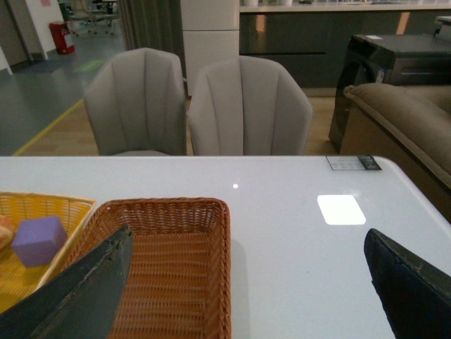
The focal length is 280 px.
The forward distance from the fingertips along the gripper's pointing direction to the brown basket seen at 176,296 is 20.1 cm.
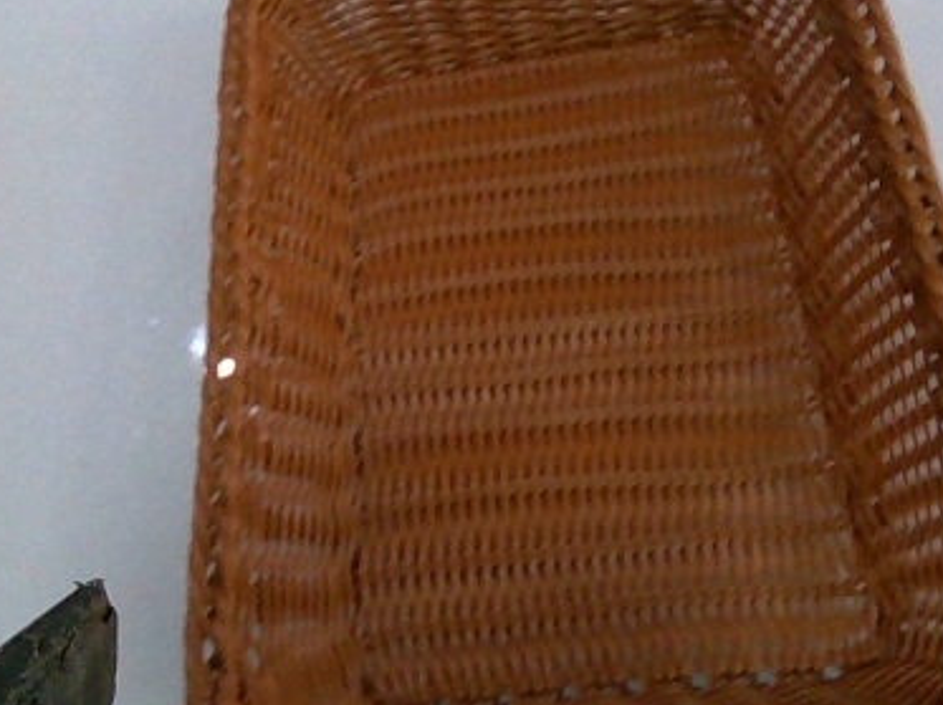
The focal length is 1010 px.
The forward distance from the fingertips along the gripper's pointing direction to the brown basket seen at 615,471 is 22.1 cm.
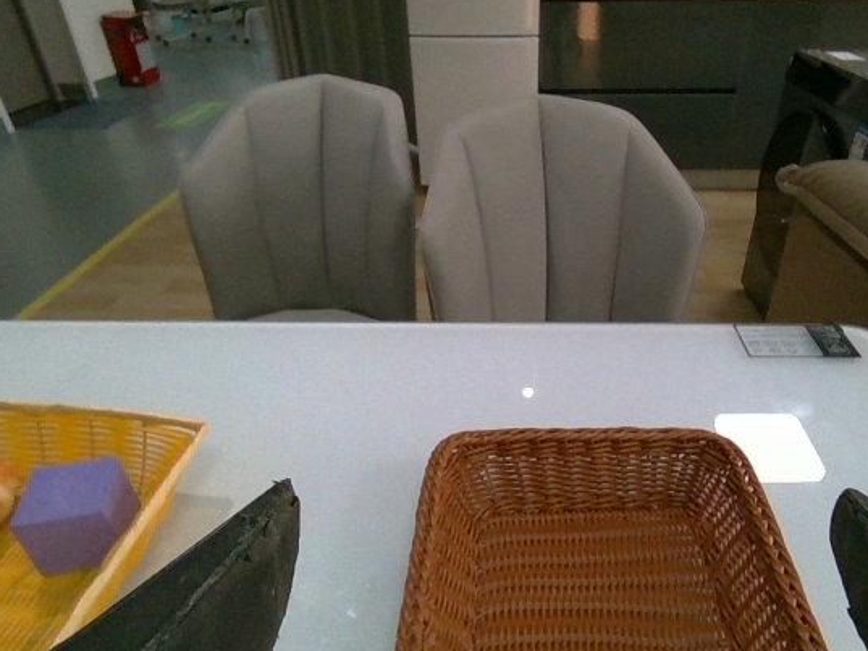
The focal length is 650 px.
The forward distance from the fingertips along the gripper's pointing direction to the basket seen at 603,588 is 25.1 cm.
